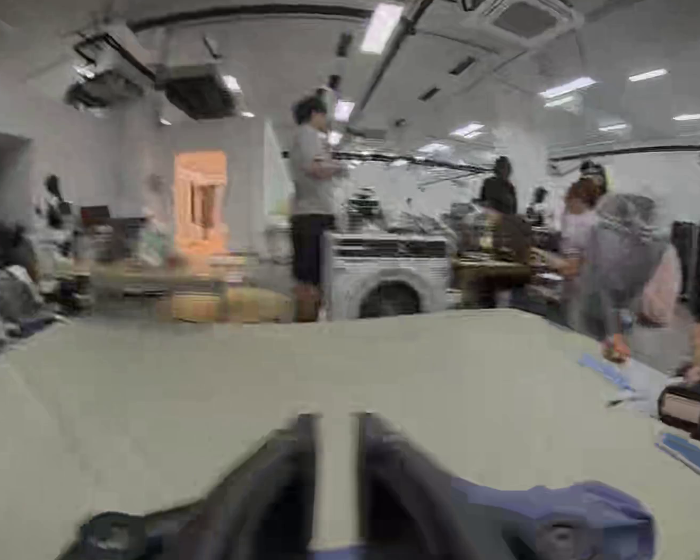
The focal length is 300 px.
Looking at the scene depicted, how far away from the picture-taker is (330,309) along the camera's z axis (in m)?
1.449

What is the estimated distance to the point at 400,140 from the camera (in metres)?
8.242

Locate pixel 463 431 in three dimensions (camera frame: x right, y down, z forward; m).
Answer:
(0.207, 0.272, 0.478)

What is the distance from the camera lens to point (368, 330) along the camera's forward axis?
1010mm

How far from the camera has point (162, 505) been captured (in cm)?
27.0

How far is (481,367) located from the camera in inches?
28.77

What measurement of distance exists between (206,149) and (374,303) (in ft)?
18.590

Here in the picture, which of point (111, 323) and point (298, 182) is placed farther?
point (298, 182)

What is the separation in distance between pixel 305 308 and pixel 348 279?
722mm

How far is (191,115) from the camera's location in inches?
193.78

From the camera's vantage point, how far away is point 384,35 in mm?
3080

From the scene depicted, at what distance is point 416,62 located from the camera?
20.826ft

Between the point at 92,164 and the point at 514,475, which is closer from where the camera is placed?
the point at 514,475

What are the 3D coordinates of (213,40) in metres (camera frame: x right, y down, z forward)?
(-2.961, -5.405, 4.903)

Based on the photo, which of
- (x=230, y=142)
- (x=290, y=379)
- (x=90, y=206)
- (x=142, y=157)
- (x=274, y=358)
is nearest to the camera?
(x=290, y=379)

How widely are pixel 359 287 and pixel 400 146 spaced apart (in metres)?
8.058

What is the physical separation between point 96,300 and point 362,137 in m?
8.083

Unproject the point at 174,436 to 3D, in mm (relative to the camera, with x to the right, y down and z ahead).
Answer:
(-295, 267, 410)

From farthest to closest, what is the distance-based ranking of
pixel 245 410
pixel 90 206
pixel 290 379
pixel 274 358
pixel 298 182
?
pixel 90 206 → pixel 298 182 → pixel 274 358 → pixel 290 379 → pixel 245 410

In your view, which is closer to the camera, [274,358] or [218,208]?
[274,358]

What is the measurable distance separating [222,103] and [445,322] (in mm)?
5725

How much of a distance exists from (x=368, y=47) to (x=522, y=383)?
14.686ft

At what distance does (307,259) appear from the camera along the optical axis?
1.965 m
